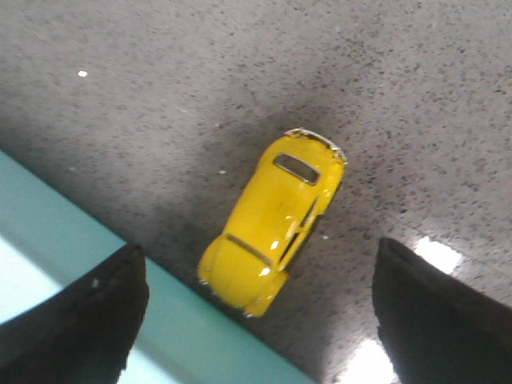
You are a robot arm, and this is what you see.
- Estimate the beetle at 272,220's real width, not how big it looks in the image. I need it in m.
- 0.042 m
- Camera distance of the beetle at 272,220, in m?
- 0.197 m
